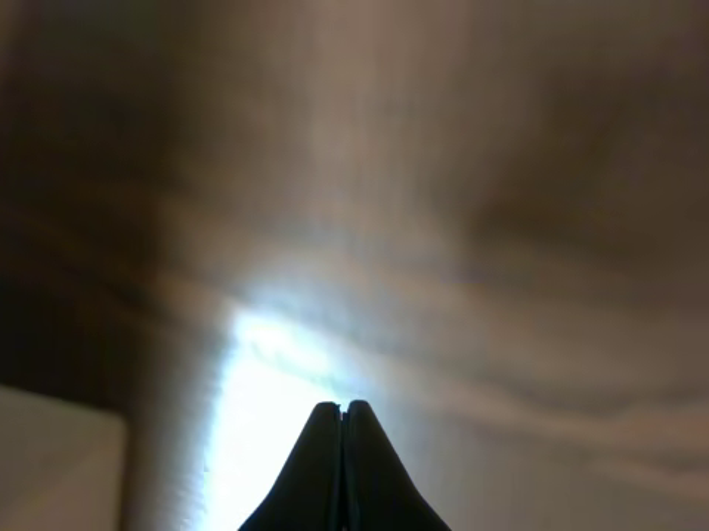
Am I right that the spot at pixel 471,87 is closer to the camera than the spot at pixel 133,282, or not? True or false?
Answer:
True
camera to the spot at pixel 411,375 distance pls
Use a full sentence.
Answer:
The camera is separated from the spot at pixel 411,375 by 15.8 cm.
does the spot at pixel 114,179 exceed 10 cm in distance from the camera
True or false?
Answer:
True
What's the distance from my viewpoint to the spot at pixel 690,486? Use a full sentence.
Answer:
The spot at pixel 690,486 lies at roughly 15.0 cm from the camera.
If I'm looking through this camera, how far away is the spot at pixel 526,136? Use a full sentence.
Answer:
Looking through the camera, the spot at pixel 526,136 is about 14.2 cm away.
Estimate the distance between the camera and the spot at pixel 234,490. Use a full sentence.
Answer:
Seen from the camera, the spot at pixel 234,490 lies at a depth of 17.4 cm.
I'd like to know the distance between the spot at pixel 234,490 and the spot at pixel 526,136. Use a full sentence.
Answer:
In the real scene, the spot at pixel 234,490 and the spot at pixel 526,136 are separated by 15.7 cm, point to point.
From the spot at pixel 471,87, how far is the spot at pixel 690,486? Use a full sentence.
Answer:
A string stretched from the spot at pixel 471,87 to the spot at pixel 690,486 would measure 14.0 cm.
